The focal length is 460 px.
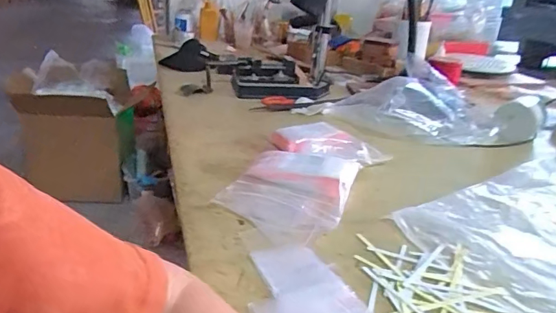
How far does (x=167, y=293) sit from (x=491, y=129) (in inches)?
32.83

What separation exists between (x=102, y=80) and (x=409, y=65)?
58.99 inches

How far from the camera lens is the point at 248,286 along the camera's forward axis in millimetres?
491

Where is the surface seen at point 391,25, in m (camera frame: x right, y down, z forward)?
(0.421, -0.486, 1.707)

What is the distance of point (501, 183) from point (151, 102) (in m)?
1.835

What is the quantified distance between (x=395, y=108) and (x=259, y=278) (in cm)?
49.8

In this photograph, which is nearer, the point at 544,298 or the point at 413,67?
the point at 544,298

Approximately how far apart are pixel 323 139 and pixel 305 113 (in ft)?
0.895

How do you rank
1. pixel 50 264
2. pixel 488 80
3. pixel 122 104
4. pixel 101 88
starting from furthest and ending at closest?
pixel 122 104 > pixel 101 88 > pixel 488 80 > pixel 50 264

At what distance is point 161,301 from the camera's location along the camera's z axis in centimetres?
29.4

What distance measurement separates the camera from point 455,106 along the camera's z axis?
100.2 centimetres

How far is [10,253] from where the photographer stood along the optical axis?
0.766 ft

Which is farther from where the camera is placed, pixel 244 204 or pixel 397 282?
pixel 244 204

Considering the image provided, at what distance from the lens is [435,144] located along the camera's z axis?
3.020 feet

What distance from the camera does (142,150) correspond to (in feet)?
7.503

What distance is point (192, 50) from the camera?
1449 millimetres

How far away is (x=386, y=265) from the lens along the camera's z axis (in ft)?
1.740

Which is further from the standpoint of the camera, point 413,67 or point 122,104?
point 122,104

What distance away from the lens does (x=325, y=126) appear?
88.3 centimetres

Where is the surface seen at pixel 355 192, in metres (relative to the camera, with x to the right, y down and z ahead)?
(0.120, 0.055, 0.718)

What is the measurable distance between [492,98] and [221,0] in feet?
3.766

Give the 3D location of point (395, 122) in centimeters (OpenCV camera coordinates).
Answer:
(23.0, -6.7, 90.3)

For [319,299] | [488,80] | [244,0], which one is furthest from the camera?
[244,0]
